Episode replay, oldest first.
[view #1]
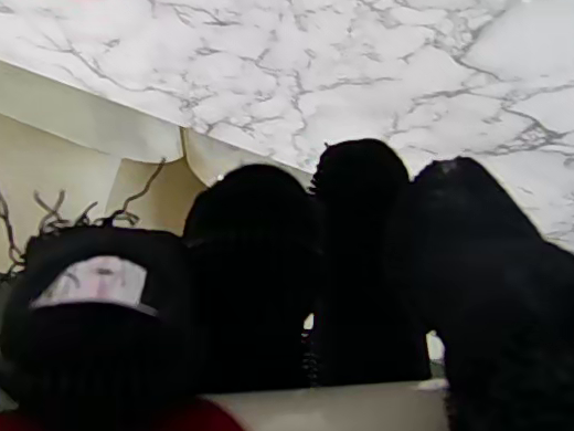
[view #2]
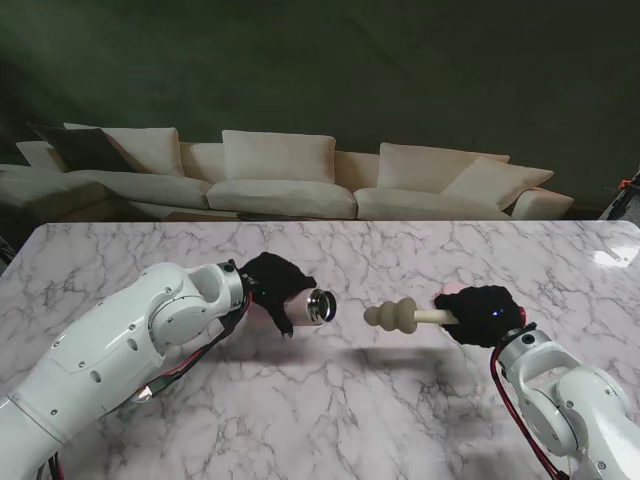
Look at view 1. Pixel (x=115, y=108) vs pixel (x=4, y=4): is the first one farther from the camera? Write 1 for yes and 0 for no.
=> 1
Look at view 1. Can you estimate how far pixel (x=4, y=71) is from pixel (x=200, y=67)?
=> 25 cm
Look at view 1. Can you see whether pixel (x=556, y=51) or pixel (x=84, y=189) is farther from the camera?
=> pixel (x=84, y=189)
